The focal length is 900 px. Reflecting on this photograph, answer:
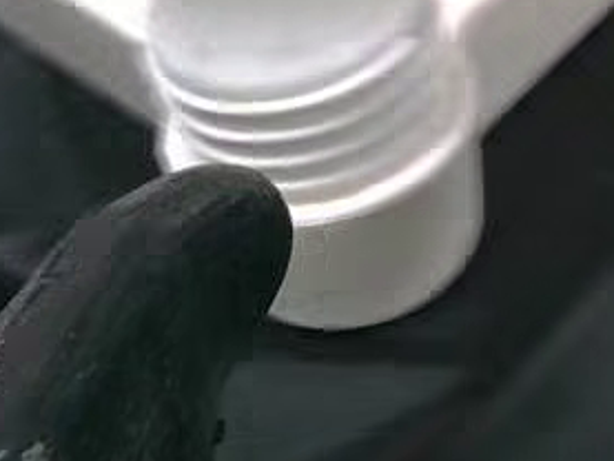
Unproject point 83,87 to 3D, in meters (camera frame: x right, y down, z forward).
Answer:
(-0.053, -0.035, 0.224)

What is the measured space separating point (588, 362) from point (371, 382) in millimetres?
36

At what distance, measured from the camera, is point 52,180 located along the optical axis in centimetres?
20.7

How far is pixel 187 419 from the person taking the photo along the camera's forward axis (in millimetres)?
78

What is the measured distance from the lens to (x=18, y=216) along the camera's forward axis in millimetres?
204

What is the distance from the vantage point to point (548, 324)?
0.505ft

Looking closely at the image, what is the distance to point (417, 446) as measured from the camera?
14.7 centimetres

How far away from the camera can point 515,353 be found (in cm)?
15.2

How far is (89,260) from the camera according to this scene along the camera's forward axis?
7.7cm

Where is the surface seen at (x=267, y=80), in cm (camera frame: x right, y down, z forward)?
(-0.6, -2.2, 13.1)

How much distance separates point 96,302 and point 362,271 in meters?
0.085

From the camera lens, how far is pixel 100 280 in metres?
0.074

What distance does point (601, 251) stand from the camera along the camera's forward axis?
159 mm

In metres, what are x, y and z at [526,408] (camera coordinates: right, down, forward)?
(0.035, 0.029, 0.147)
